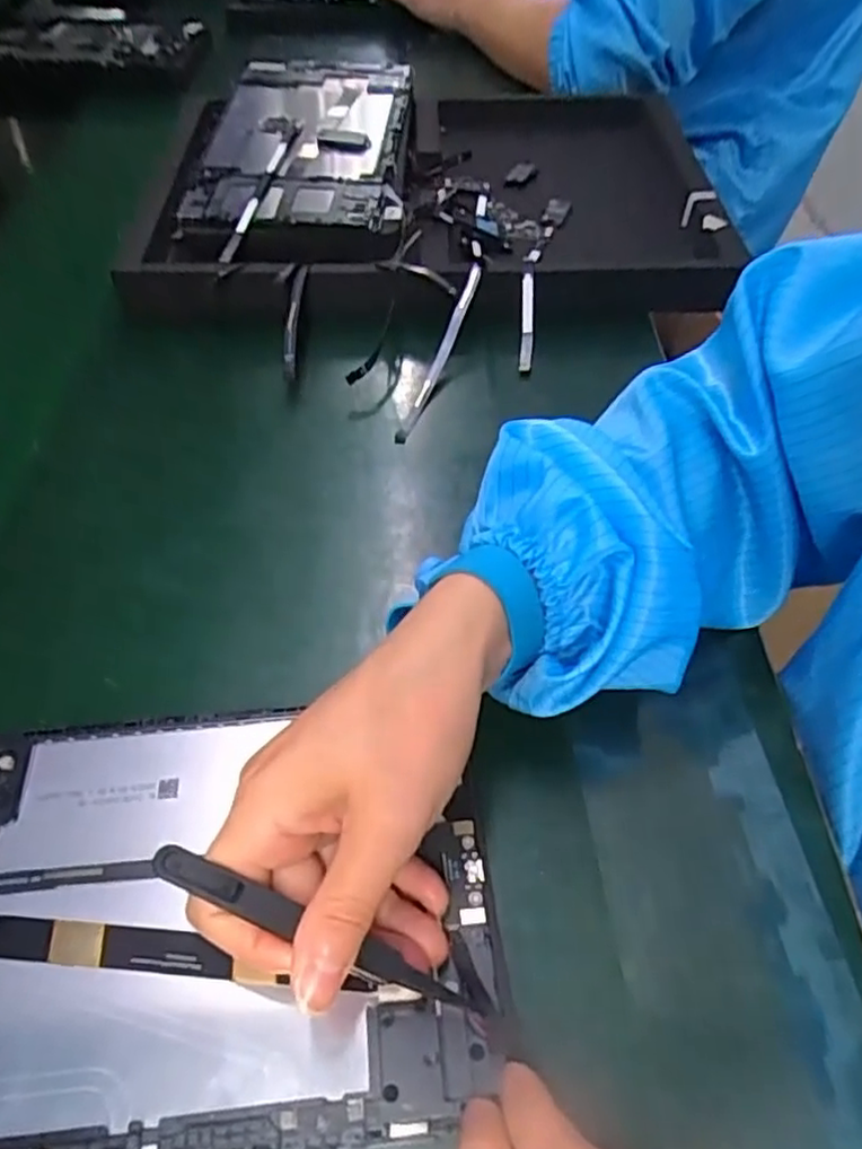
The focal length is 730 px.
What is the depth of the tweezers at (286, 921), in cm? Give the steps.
Edge pixels: (154, 872), (481, 982)
Real size parallel to the image plane ≈ 10.9 cm
Size in the image = √((481 − 154)² + (982 − 872)²) = 345 px
Distance from the camera = focal length × real size ÷ size in the image = 730 × 10.9 ÷ 345 = 23.1 cm
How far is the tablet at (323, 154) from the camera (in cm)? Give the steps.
Edge pixels: (201, 153), (407, 153)
Real size parallel to the image plane ≈ 17.0 cm
Size in the image = 407 − 201 = 206 px
Distance from the camera = focal length × real size ÷ size in the image = 730 × 17.0 ÷ 206 = 60.2 cm
